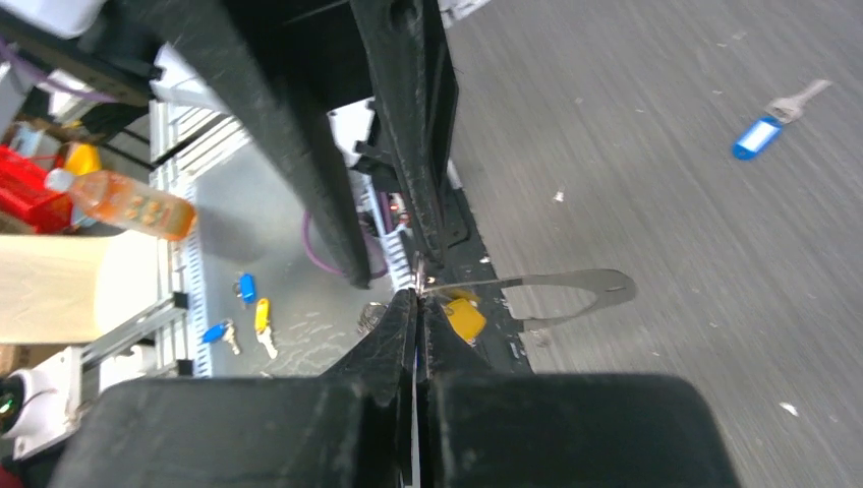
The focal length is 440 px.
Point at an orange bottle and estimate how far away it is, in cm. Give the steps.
Location: (112, 197)
Edges: (113, 224), (127, 177)
Apparent size = √((127 − 113)² + (224 − 177)²) = 49 px
Real size ≈ 7.5 cm
Distance from the camera = focal length × real size ÷ apparent size = 440 × 7.5 ÷ 49 = 67.3 cm
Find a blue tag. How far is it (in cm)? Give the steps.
Location: (765, 129)
Edges: (737, 158), (775, 120)
Apparent size = √((775 − 737)² + (158 − 120)²) = 54 px
Real size ≈ 4.8 cm
Distance from the camera = focal length × real size ÷ apparent size = 440 × 4.8 ÷ 54 = 39.1 cm
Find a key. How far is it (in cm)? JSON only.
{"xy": [783, 109], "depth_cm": 41.8}
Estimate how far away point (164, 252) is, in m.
0.79
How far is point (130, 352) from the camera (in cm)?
76.2
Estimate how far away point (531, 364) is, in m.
0.46
